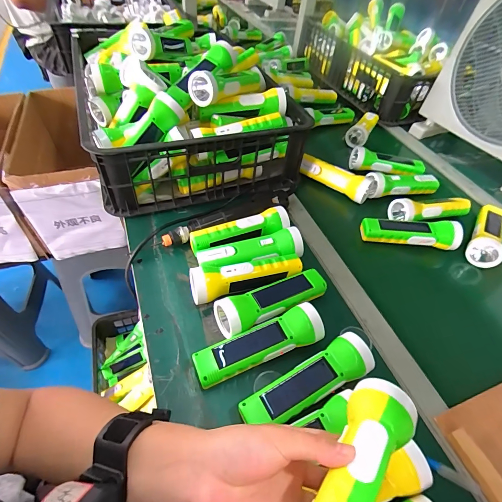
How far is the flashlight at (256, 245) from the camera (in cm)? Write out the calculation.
Edge pixels: (196, 253), (302, 241)
True span ≈ 17.3 cm
Span in the image = √((302 − 196)² + (253 − 241)²) = 107 px
Focal length ≈ 310 px
Depth = focal length × true span / span in the image = 310 × 17.3 / 107 = 50.1 cm
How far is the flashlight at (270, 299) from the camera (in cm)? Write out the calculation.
Edge pixels: (216, 323), (321, 276)
True span ≈ 16.8 cm
Span in the image = √((321 − 216)² + (323 − 276)²) = 115 px
Depth = focal length × true span / span in the image = 310 × 16.8 / 115 = 45.3 cm
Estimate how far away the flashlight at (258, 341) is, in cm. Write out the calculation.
Edge pixels: (195, 371), (320, 318)
True span ≈ 17.8 cm
Span in the image = √((320 − 195)² + (371 − 318)²) = 136 px
Depth = focal length × true span / span in the image = 310 × 17.8 / 136 = 40.6 cm
